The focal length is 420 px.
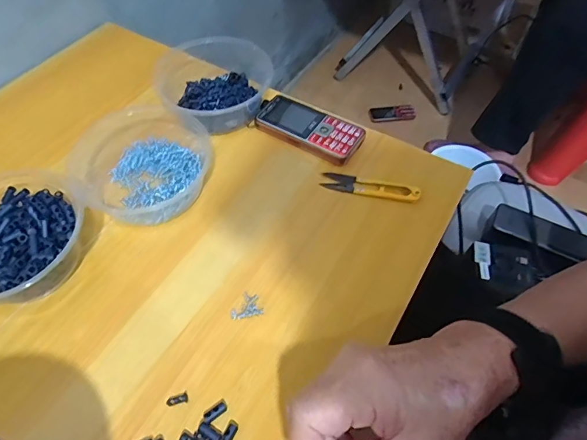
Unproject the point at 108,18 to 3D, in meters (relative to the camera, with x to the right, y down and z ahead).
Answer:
(-0.304, -0.331, 0.665)

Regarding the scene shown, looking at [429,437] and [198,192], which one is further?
[198,192]

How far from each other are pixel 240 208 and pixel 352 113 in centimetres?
115.3

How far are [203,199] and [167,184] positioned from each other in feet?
0.156

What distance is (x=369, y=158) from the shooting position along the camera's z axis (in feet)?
1.587

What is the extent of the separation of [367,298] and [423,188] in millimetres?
143

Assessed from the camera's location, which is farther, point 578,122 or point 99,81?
point 578,122

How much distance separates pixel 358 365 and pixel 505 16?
1.577m

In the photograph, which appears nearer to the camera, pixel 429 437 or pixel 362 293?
pixel 429 437

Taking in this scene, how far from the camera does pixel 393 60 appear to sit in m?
1.383

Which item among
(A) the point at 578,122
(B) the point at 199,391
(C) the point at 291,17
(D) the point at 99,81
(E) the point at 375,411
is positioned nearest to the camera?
(E) the point at 375,411

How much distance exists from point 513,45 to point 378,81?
0.532m

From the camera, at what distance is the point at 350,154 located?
48.6cm

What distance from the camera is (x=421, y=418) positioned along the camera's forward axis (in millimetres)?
248

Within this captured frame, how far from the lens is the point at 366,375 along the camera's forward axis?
0.813 feet

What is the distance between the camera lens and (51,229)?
0.389 meters

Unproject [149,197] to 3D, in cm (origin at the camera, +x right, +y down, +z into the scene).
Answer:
(-15.7, -2.5, 45.0)

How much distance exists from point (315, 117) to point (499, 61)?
1200 mm

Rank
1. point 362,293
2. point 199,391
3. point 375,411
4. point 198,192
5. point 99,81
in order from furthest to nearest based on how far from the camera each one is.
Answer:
1. point 99,81
2. point 198,192
3. point 362,293
4. point 199,391
5. point 375,411

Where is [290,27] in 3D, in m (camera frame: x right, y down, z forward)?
(-0.011, -0.583, 1.251)

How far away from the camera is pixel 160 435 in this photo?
328mm

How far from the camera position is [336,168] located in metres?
0.486

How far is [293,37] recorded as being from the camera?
1.304 meters
